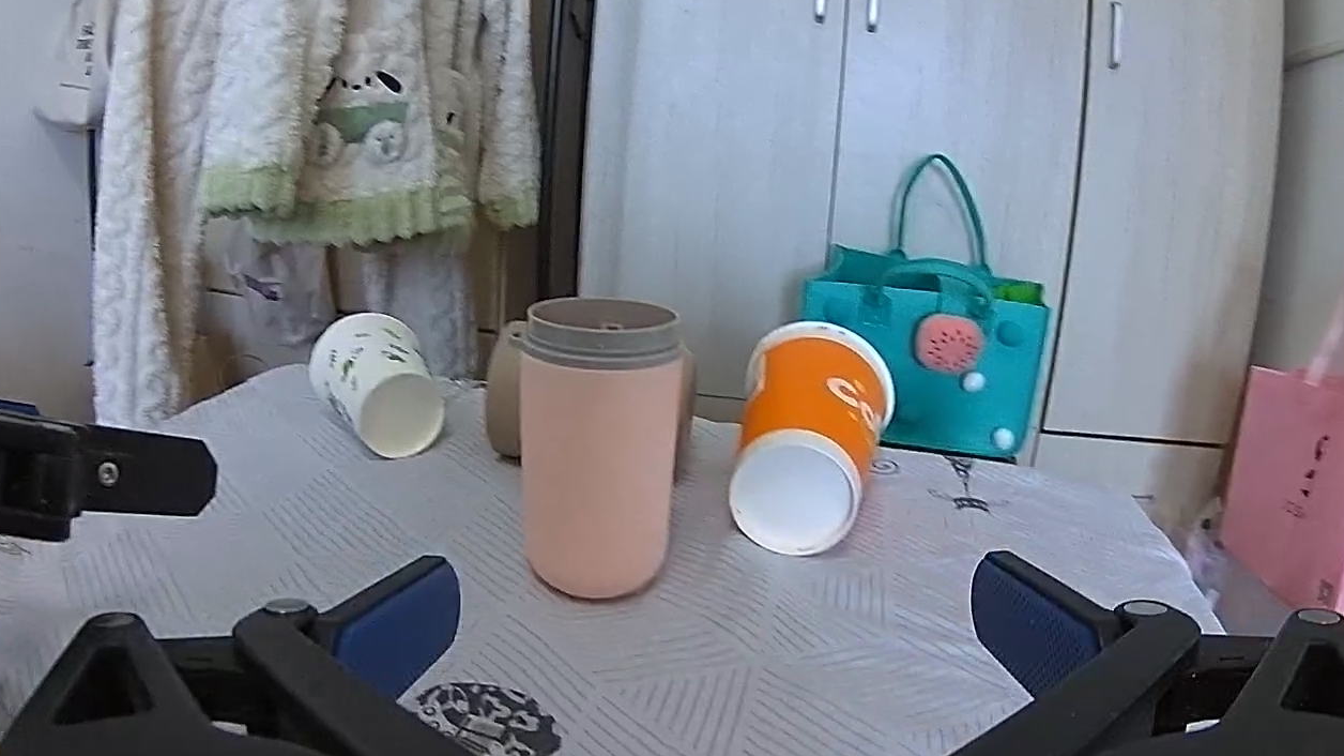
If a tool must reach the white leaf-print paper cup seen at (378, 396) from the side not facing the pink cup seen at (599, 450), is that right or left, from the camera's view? left
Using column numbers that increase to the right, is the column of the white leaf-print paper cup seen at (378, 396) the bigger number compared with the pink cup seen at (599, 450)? no
